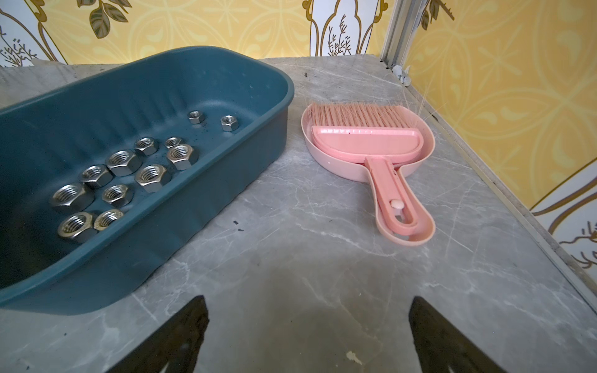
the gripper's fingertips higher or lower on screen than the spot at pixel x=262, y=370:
higher
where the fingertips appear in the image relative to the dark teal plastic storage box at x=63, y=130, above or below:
below
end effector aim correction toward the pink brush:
right 6.7 centimetres and up 3.1 centimetres
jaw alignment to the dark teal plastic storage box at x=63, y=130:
left 21.7 centimetres and up 4.7 centimetres
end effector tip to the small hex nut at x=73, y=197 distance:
22.1 centimetres
